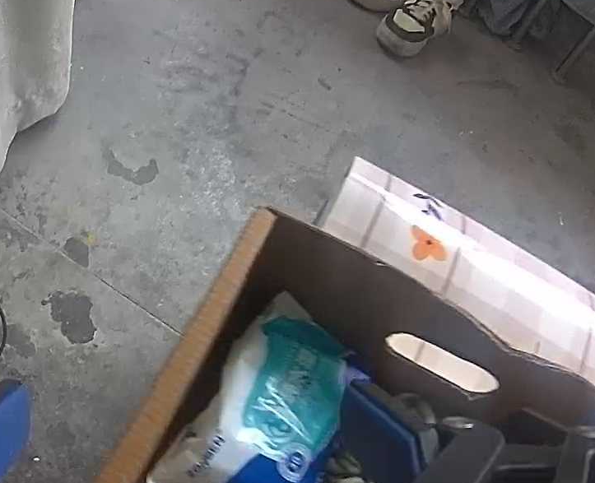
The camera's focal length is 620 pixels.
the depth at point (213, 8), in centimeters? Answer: Depth: 118 centimeters.
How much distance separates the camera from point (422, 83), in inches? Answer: That's 50 inches.
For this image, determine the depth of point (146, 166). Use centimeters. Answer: Maybe 92 centimeters.
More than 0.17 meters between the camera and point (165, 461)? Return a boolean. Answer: true
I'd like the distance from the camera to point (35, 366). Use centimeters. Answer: About 71 centimeters.
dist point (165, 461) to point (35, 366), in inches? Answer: ~19 inches
